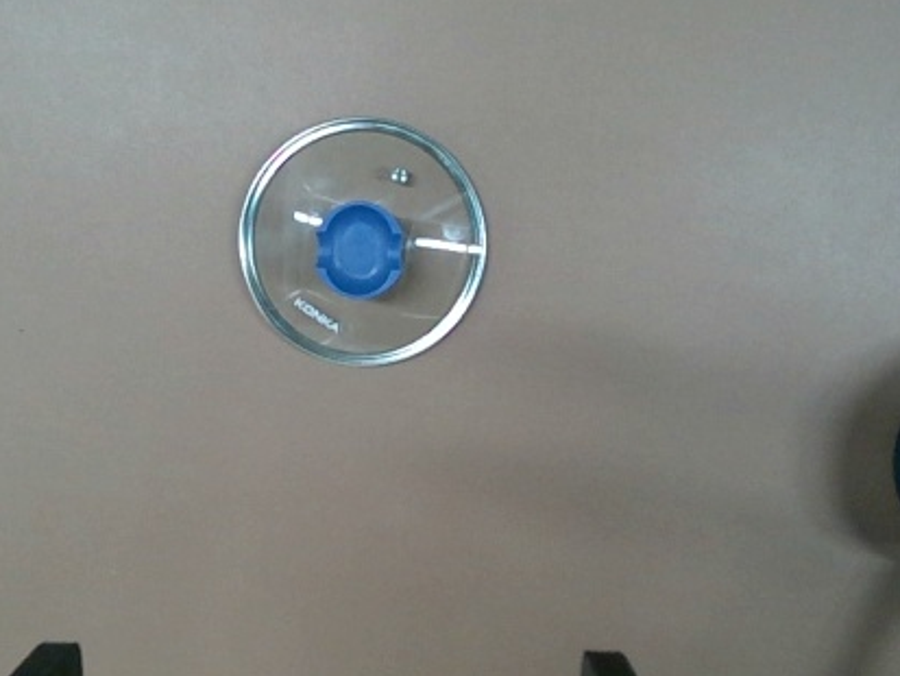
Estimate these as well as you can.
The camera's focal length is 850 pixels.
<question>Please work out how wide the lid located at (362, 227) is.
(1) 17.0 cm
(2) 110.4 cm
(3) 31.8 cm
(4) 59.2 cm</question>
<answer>1</answer>
